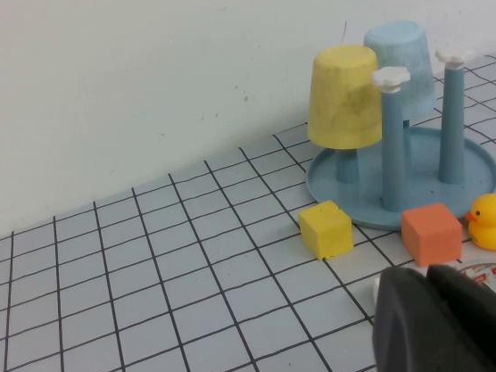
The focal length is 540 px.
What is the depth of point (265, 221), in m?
0.550
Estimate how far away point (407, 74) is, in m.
0.459
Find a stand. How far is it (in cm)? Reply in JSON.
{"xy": [470, 165], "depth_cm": 55.9}
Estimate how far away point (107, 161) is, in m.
0.632
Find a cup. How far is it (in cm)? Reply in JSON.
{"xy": [402, 51], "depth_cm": 51.5}
